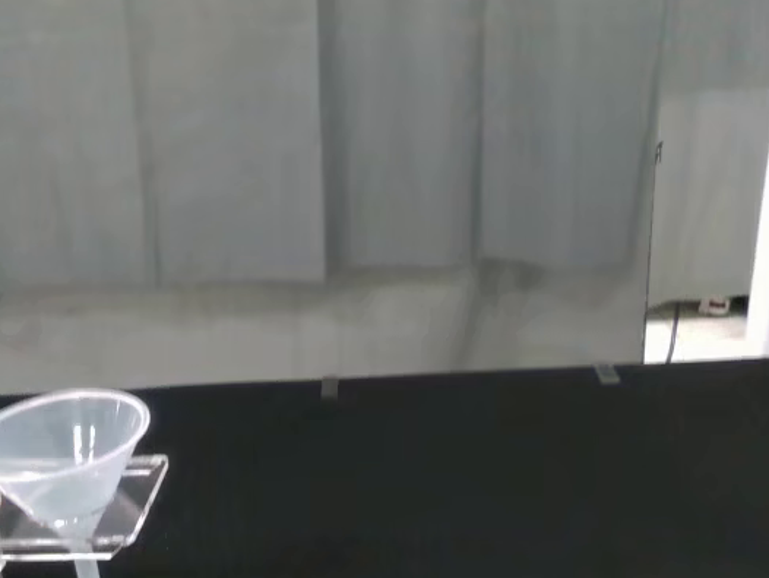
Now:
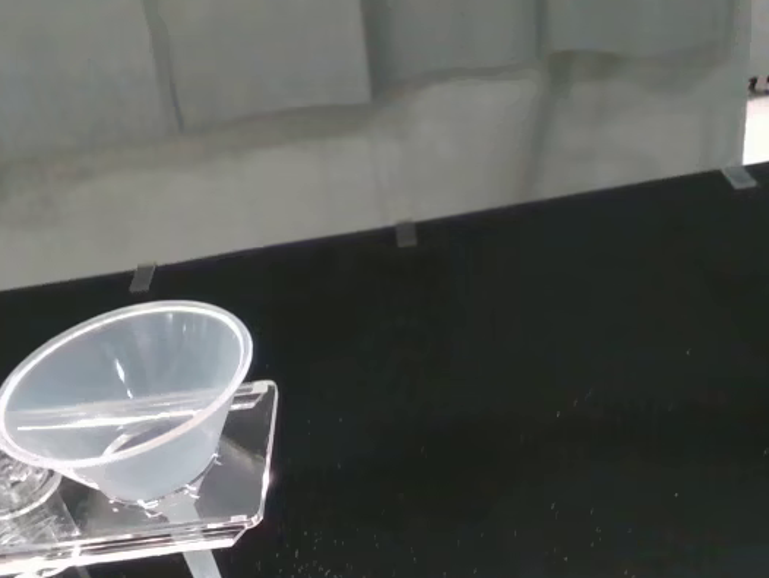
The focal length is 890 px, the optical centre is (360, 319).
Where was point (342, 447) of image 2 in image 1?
[236, 549]
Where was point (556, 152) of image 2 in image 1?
[484, 341]
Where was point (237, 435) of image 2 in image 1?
[131, 491]
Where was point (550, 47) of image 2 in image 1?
[481, 254]
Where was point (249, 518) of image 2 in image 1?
[125, 538]
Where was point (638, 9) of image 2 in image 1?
[556, 233]
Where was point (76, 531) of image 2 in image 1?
[1, 537]
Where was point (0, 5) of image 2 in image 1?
[27, 163]
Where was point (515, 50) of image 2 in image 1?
[453, 252]
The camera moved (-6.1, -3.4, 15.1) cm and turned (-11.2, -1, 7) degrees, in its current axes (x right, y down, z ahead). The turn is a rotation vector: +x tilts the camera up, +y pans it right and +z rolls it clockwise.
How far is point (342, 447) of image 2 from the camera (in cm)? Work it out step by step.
In image 1: (236, 549)
Lens distortion: small
Corrected for the turn = (236, 549) rotated by (11.2, 1, -7) degrees = (273, 382)
Parallax in x = 273 - 342 = -69 px
Pixels from centre = 273 - 360 = -87 px
Depth = (focal length * move right - pixels from centre * move ahead) / parallax = (890 * (-6.1) - (-87) * 15.1) / (-69) = (-5429 - (-1313.7)) / (-69) = -4115.3 / (-69) = 59.6 cm
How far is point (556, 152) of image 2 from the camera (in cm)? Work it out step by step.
In image 1: (484, 341)
Lens distortion: small
Corrected for the turn = (484, 341) rotated by (11.2, 1, -7) degrees = (493, 149)
Parallax in x = 493 - 556 = -63 px
Pixels from centre = 493 - 360 = 133 px
Depth = (focal length * move right - pixels from centre * move ahead) / parallax = (890 * (-6.1) - 133 * 15.1) / (-63) = (-5429 - 2008.3) / (-63) = -7437.3 / (-63) = 118.1 cm
